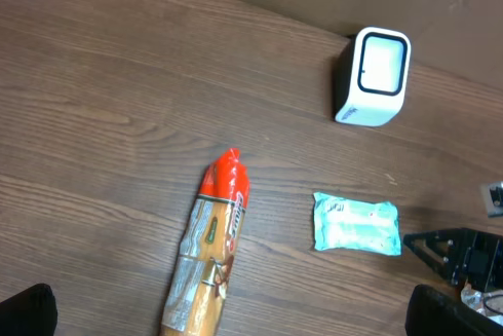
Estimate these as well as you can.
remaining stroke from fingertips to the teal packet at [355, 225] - 334 mm
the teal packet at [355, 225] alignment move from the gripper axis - right 185 mm, down 189 mm
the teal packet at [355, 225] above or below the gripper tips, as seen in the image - above
